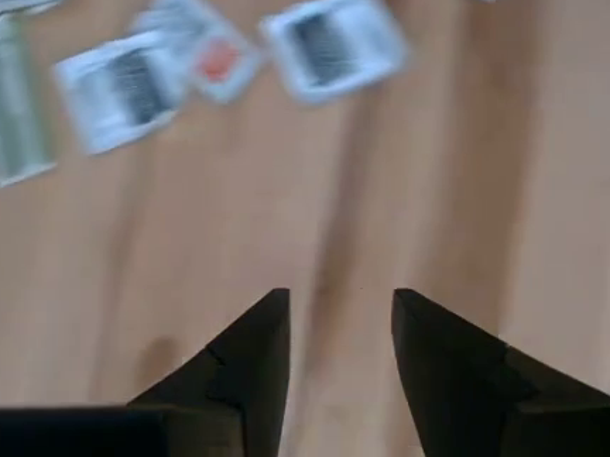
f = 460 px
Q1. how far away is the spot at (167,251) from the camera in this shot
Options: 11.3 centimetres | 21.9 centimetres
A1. 21.9 centimetres

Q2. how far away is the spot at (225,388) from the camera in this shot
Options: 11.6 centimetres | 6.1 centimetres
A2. 6.1 centimetres

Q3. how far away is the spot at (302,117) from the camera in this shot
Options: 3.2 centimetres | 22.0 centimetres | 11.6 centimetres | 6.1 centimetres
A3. 22.0 centimetres

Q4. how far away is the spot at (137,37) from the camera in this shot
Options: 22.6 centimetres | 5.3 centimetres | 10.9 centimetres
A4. 22.6 centimetres

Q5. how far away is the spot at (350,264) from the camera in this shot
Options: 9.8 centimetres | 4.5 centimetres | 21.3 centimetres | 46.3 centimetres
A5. 21.3 centimetres

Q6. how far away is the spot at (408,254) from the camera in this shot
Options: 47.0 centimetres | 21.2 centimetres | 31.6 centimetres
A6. 21.2 centimetres

